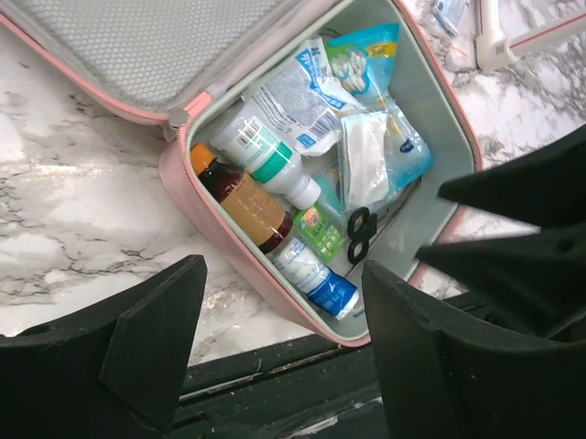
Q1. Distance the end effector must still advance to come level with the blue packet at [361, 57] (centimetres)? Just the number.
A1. 25.3

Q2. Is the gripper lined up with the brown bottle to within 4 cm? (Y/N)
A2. N

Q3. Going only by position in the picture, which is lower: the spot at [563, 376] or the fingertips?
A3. the spot at [563, 376]

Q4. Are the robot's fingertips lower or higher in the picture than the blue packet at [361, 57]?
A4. lower

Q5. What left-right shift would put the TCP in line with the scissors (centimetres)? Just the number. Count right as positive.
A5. +7.5

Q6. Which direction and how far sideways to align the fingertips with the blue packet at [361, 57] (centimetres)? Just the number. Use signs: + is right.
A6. +6.8

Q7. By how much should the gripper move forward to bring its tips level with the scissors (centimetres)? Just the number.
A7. 15.1

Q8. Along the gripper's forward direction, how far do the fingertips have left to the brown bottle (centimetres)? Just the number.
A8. 10.4

